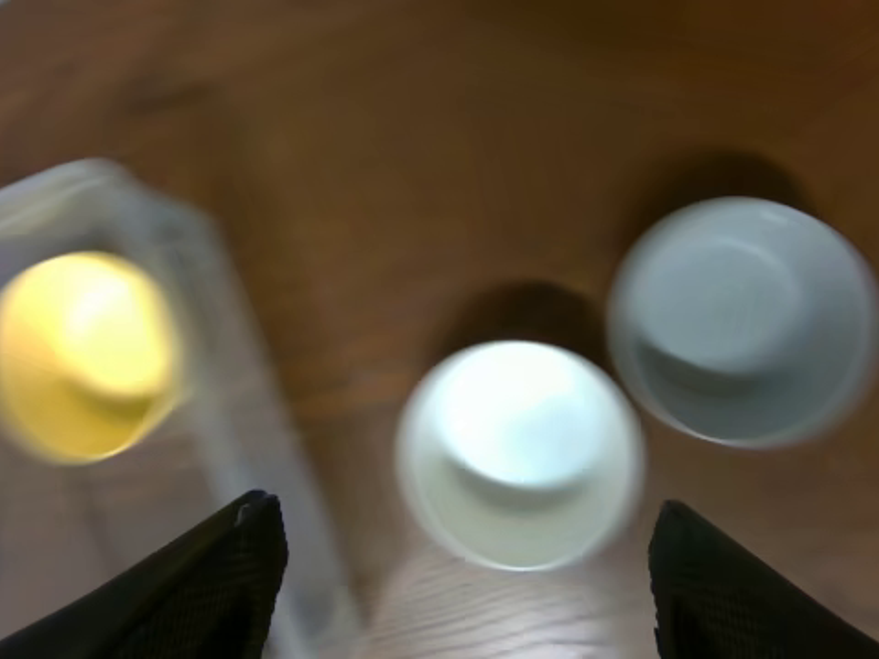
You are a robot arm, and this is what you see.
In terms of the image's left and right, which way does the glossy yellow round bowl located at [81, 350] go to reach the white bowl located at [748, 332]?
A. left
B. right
B
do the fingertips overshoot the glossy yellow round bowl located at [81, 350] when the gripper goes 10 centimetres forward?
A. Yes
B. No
B
